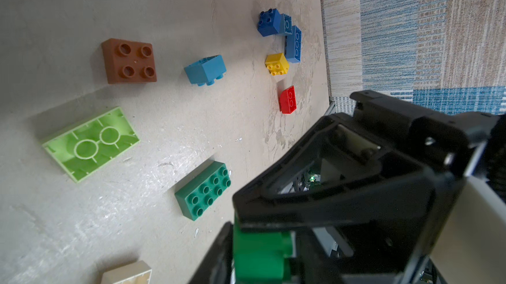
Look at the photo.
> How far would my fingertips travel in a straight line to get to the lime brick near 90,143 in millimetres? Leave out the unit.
135
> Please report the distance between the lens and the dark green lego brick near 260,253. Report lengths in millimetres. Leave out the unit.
79
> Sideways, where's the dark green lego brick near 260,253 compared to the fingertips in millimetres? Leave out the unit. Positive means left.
3
